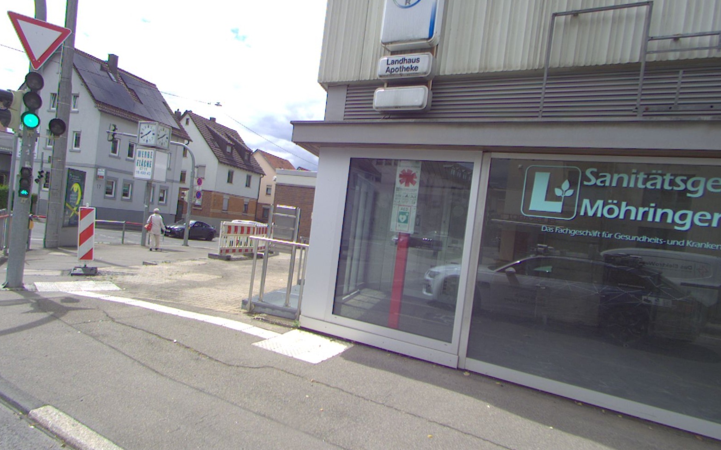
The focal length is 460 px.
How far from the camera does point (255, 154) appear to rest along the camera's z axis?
6253cm

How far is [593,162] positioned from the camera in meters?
4.65

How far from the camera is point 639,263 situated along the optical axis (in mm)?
13979

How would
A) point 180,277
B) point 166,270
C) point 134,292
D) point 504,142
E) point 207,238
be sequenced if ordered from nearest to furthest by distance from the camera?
point 504,142 < point 134,292 < point 180,277 < point 166,270 < point 207,238

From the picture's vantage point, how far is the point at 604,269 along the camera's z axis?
8485 millimetres

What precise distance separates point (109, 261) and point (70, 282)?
460cm

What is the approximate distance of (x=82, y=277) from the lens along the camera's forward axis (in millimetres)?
8353

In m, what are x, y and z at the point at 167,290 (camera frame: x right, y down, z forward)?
(-3.42, 1.11, 7.85)

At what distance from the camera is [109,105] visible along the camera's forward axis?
33480mm

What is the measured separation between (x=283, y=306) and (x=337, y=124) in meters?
2.68

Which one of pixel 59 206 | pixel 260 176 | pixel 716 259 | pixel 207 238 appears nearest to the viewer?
pixel 716 259

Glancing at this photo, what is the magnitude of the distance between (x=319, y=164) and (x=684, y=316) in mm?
6884

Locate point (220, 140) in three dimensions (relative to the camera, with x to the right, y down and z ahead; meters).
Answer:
(-15.16, -8.84, 48.82)

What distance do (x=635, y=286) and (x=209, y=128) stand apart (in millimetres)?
44673

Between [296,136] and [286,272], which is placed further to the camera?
[286,272]

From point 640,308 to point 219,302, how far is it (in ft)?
39.9

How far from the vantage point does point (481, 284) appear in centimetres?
490

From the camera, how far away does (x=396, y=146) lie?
5196 mm

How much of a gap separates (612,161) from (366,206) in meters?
5.65

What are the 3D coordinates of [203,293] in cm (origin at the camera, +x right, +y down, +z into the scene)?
(-276, 116, 785)

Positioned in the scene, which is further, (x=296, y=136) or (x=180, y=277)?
(x=180, y=277)

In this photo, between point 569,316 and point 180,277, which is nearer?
point 569,316

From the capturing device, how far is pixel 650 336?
8.42 metres
